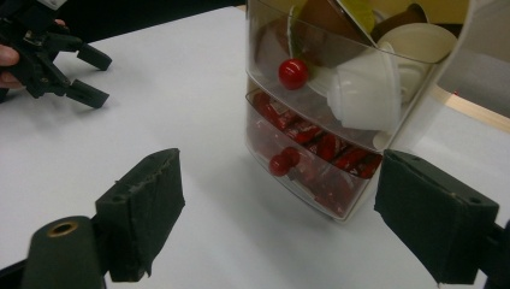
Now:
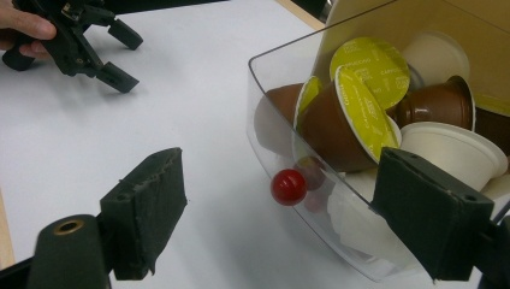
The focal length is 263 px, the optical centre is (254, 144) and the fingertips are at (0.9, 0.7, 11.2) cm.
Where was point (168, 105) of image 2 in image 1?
[141, 113]
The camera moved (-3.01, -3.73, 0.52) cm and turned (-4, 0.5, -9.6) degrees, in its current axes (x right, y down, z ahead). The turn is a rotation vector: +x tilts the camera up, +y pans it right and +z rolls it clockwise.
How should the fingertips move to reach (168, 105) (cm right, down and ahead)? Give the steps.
In image 1: (141, 113)
Lens distortion: small
Without the rotation = (141, 113) rotated by (4, -0.5, 9.6) degrees = (145, 75)
Disparity in y = 75 − 105 = -30 px
Pixels from centre = 75 − 144 = -69 px
Depth = (focal length × move down − pixels from centre × move ahead) / disparity = (263 × (-3.73) − (-69) × 0.52) / (-30) = (-980.99 − (-35.88)) / (-30) = -945.11 / (-30) = 31.5 cm
Right of the camera = (x − centre x) × depth / focal length = (168 − 254) × 31.5 / 263 = -10.3 cm
Down from the camera = (y − centre y) × depth / focal length = (105 − 144) × 31.5 / 263 = -4.7 cm
From the fingertips = (right, down, depth) − fingertips = (-10.3, -4.7, 31.5) − (0.9, 0.7, 11.2) = (-11.2, -5.4, 20.3) cm
If I closed now, would that point be between the fingertips? no
